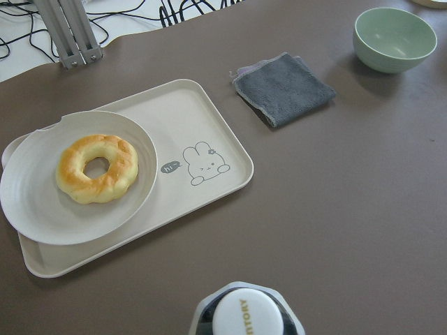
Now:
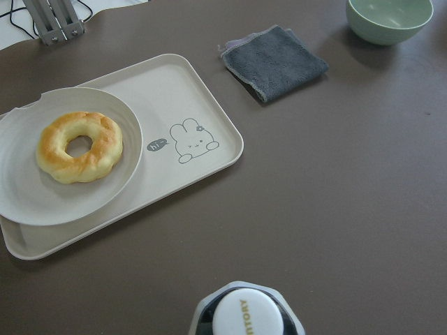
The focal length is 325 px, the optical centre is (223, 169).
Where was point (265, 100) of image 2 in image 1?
[275, 125]
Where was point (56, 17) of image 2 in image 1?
[76, 42]
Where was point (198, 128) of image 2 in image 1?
[210, 151]
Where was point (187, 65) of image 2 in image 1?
[200, 90]
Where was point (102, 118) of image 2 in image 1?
[119, 142]
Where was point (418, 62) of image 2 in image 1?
[422, 90]
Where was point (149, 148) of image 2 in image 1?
[162, 170]
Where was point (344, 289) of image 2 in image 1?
[351, 313]
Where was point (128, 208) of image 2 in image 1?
[142, 228]
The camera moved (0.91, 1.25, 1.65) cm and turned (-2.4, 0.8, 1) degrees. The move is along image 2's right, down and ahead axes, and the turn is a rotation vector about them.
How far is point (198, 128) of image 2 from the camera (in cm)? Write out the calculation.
Same point in image 1: (210, 151)
Lens distortion: small
With the camera's turn undone = (210, 151) rotated by (2.4, -0.8, -1) degrees = (205, 138)
Shift in y = 138 - 128 = 10 px
Pixels from centre = 138 - 169 = -31 px
Depth = (focal length * move down - pixels from centre * move ahead) / shift = (325 * 1.25 - (-31) * 1.65) / 10 = (406.25 - (-51.15)) / 10 = 457.4 / 10 = 45.7 cm
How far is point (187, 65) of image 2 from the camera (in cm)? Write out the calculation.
Same point in image 1: (200, 90)
Lens distortion: small
With the camera's turn undone = (200, 90) rotated by (2.4, -0.8, -1) degrees = (194, 76)
Shift in y = 76 - 65 = 11 px
Pixels from centre = 76 - 169 = -93 px
Depth = (focal length * move down - pixels from centre * move ahead) / shift = (325 * 1.25 - (-93) * 1.65) / 11 = (406.25 - (-153.45)) / 11 = 559.7 / 11 = 50.9 cm
